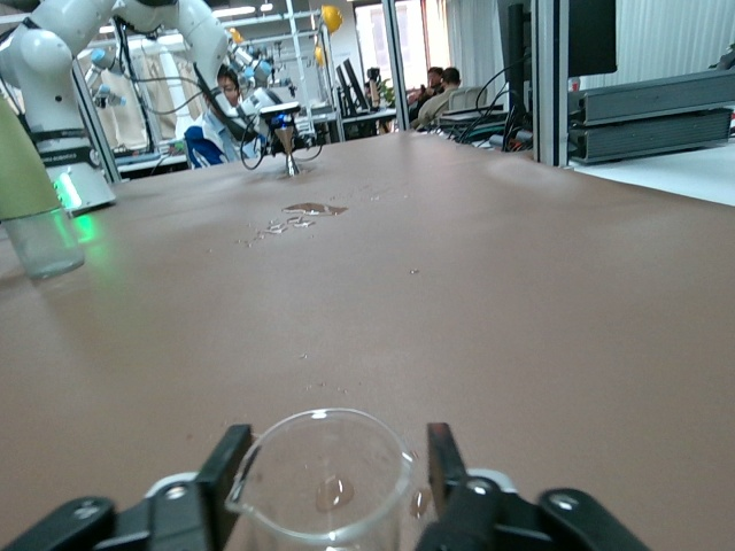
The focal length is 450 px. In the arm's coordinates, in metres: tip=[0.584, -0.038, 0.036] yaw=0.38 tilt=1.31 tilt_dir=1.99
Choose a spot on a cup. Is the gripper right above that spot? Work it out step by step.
Cup: at (323, 482)
Spot straight below the gripper: (358, 521)
Error right in the picture ≈ -0.016 m
Error up in the picture ≈ 0.022 m
Picture right, in the arm's axes = (cos(yaw), sin(yaw)) = (cos(0.38), sin(0.38)) = (0.929, 0.371)
Picture up, in the arm's axes = (-sin(yaw), cos(yaw)) = (-0.371, 0.929)
Move = error right * picture right + error up * picture up = -0.016 * (0.929, 0.371) + 0.022 * (-0.371, 0.929) = (-0.023, 0.015) m
Target = tip + move = (0.584, -0.038) + (-0.023, 0.015) = (0.561, -0.023) m
Distance to move = sqrt((-0.023)^2 + 0.015^2) = 0.027 m
Lined up (within 0.02 m)? 0.027 >= 0.02, so no
